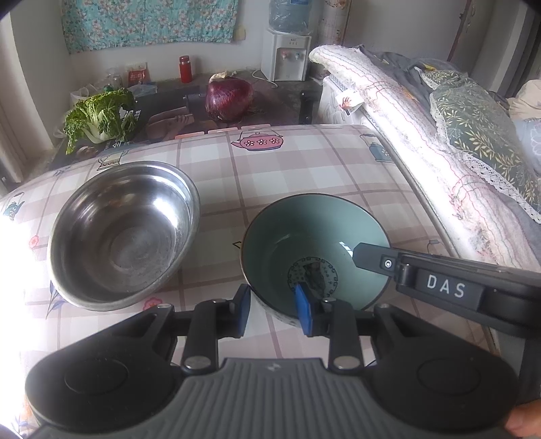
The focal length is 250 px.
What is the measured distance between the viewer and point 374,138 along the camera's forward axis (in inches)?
15.40

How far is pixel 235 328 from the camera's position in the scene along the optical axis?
0.318ft

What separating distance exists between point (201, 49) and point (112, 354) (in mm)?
1930

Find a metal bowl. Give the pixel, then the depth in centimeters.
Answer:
(123, 233), 24.1 centimeters

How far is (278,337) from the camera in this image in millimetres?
201

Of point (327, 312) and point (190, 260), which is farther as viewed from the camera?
point (190, 260)

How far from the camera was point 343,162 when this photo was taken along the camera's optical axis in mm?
337

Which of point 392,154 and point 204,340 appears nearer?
point 204,340

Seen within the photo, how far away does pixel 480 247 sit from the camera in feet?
0.777

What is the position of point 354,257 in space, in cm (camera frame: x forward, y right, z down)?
(18.0, 6.0, 2.1)

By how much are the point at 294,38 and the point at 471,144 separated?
4.880 ft

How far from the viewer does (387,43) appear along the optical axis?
148.5 centimetres

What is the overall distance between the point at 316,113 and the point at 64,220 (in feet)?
2.319

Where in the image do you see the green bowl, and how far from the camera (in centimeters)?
(314,250), 19.9 centimeters

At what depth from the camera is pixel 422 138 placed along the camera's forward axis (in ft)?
1.032

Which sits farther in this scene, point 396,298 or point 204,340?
point 396,298

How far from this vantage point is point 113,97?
368 mm

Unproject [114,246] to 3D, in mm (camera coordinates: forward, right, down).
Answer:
(232, -171, 18)

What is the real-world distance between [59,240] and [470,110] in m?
0.651
